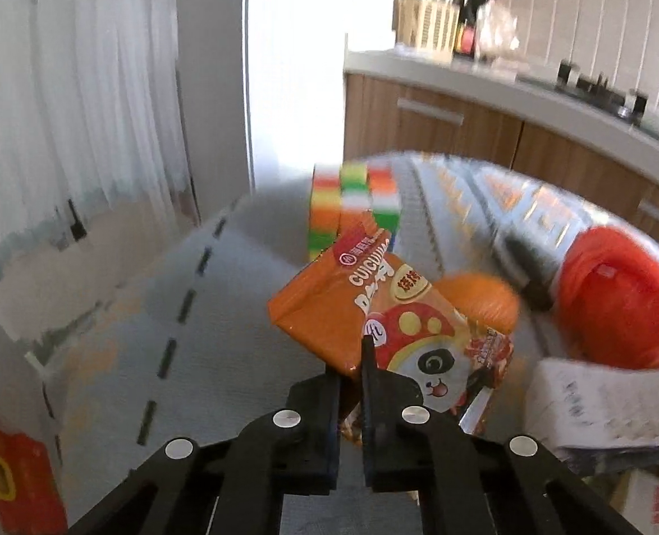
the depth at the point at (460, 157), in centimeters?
57.9 cm
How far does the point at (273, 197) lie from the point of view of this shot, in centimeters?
31.0 cm
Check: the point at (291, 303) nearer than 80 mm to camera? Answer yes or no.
no
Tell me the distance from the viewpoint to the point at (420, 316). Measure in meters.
0.139 m
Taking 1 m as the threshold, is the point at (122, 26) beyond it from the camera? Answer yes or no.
no
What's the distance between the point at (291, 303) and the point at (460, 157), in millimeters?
575 mm
